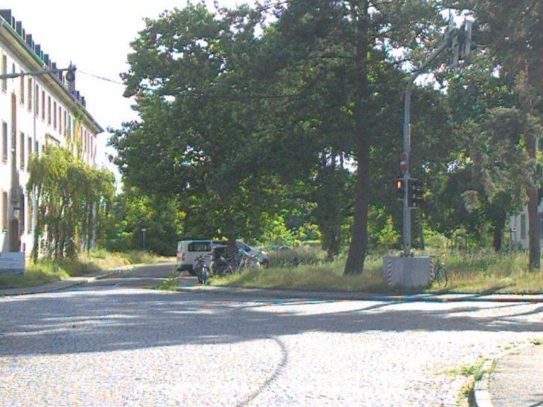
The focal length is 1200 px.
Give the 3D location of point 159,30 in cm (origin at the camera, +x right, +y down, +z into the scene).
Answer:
(-555, -816, 5939)

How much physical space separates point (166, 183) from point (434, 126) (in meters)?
15.6

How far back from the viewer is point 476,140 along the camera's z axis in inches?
1627

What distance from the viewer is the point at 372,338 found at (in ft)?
65.1

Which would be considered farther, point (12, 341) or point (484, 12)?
point (484, 12)

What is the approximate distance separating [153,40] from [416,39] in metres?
19.8

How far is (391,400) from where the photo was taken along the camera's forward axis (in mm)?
12292

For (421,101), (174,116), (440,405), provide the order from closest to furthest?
(440,405) < (421,101) < (174,116)

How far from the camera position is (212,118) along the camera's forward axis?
5536cm

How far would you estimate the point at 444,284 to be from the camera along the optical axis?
38.3 m

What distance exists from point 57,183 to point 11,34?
9207 millimetres

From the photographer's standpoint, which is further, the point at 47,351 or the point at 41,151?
the point at 41,151

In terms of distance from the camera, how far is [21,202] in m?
69.3

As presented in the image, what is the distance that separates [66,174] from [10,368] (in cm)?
5324

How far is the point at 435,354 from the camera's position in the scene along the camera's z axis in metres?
17.4

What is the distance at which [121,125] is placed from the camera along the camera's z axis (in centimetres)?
5873

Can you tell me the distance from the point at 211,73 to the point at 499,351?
41834mm

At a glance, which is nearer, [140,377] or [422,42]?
[140,377]

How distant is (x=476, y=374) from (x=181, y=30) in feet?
156

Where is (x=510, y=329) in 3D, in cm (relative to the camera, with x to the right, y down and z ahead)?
(449, 226, 2253)

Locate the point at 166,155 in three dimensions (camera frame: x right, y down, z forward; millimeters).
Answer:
(-5380, -2312, 61148)

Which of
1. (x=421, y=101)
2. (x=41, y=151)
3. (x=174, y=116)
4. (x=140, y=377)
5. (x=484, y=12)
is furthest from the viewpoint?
(x=41, y=151)

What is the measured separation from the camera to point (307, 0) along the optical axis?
139ft
